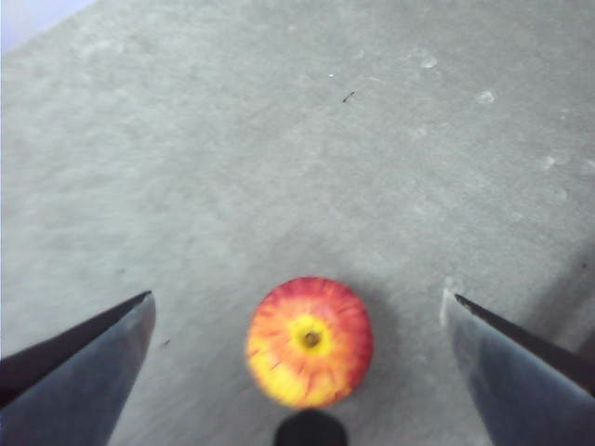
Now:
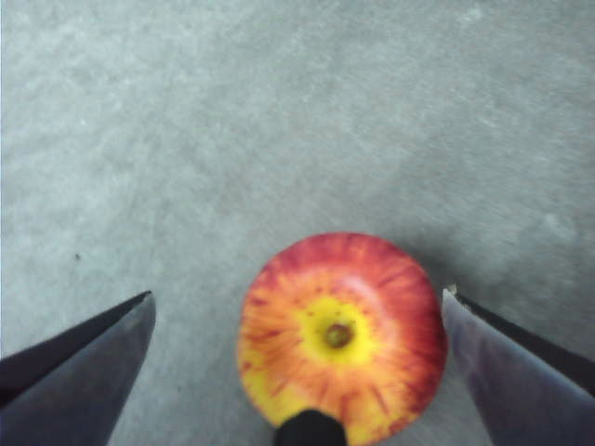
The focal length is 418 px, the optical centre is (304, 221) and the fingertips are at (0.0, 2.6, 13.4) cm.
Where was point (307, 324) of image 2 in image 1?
[295, 330]
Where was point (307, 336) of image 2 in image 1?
[294, 337]
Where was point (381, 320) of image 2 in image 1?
[337, 332]
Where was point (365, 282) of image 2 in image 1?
[331, 309]
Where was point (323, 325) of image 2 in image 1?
[303, 332]
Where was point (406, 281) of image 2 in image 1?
[354, 311]
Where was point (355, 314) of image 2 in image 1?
[323, 327]
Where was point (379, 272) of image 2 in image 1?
[339, 304]
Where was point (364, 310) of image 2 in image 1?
[328, 326]
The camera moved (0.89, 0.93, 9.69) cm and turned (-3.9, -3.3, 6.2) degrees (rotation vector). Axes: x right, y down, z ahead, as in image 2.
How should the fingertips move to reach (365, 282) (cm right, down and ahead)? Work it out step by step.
Match in image 1: (331, 309)
Lens distortion: small
With the camera's turn undone = (331, 309) rotated by (3.9, 3.3, -6.2) degrees = (363, 275)
Disparity in y = 275 - 282 = -7 px, too small to triangulate
Depth ≈ 12.9 cm
Right of the camera = (x - centre x) × depth / focal length = (365 - 304) × 12.9 / 418 = 1.9 cm
Down from the camera = (y - centre y) × depth / focal length = (282 - 221) × 12.9 / 418 = 1.9 cm
From the fingertips = (right, down, depth) - fingertips = (1.9, 1.9, 12.9) - (0.0, 2.6, 13.4) = (1.9, -0.7, -0.5) cm
Is that point where the fingertips would close? yes
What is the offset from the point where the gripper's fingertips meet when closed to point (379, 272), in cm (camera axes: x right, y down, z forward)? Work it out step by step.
Match in image 1: (339, 304)
Lens distortion: small
With the camera's turn undone = (339, 304) rotated by (3.9, 3.3, -6.2) degrees = (370, 270)
Disparity in x = 370 - 379 = -9 px, too small to triangulate
Depth ≈ 13.0 cm
Right of the camera = (x - centre x) × depth / focal length = (379 - 304) × 13.0 / 418 = 2.3 cm
Down from the camera = (y - centre y) × depth / focal length = (272 - 221) × 13.0 / 418 = 1.6 cm
From the fingertips = (right, down, depth) - fingertips = (2.3, 1.6, 13.0) - (0.0, 2.6, 13.4) = (2.3, -1.0, -0.4) cm
Is that point where the fingertips would close? maybe
